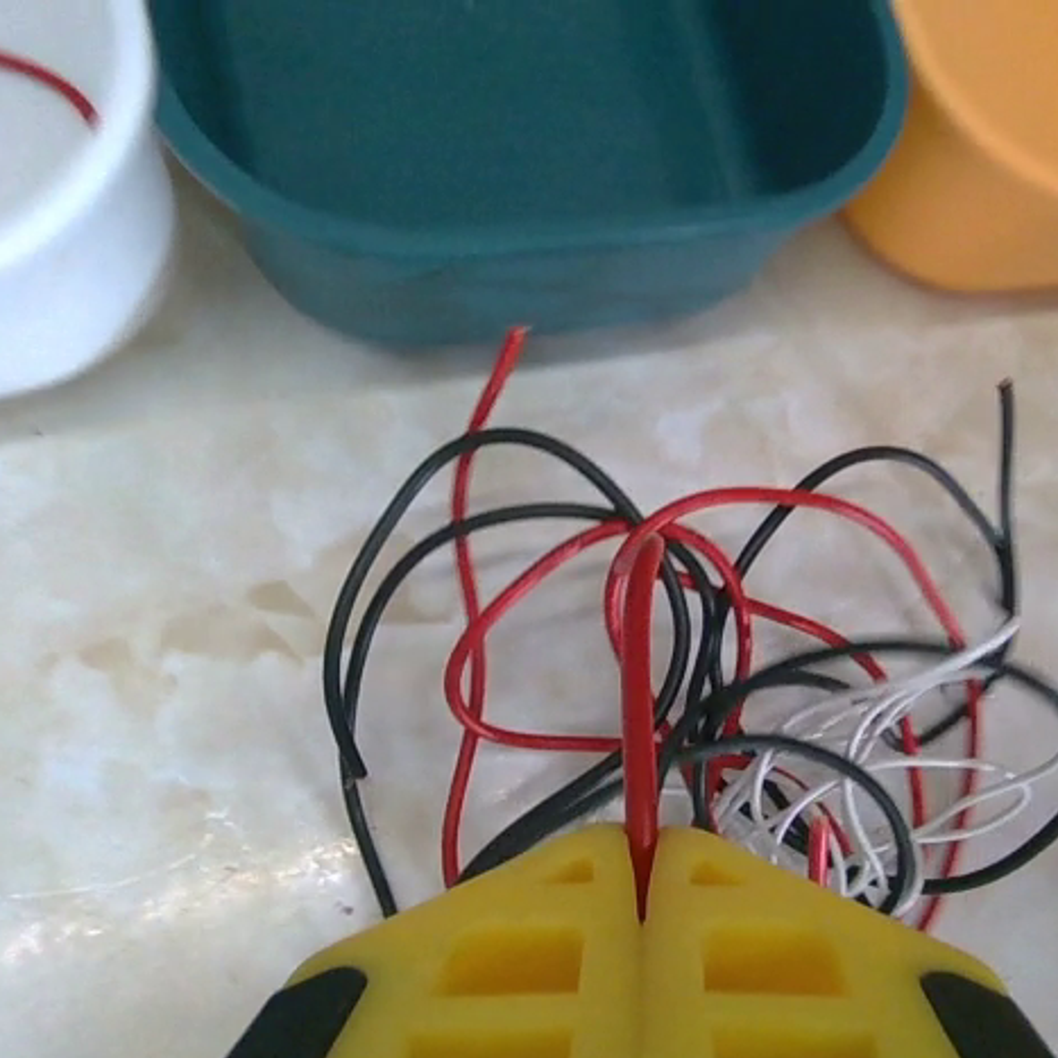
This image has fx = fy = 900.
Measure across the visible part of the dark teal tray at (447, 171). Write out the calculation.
True span ≈ 13.5 cm
Opposite edges: (195, 172), (871, 172)
Span in the image = 871 − 195 = 676 px
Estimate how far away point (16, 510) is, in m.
0.197
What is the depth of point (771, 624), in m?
0.231
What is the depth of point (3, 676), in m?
0.188
